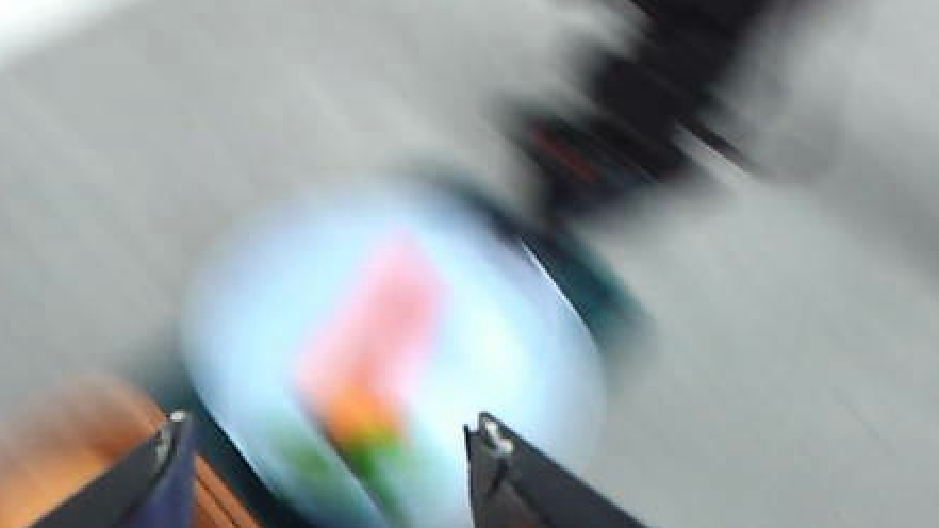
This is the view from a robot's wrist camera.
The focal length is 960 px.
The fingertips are 33.3 cm off the work surface.
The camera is 44.9 cm above the work surface.
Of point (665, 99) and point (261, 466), point (665, 99) is higher.
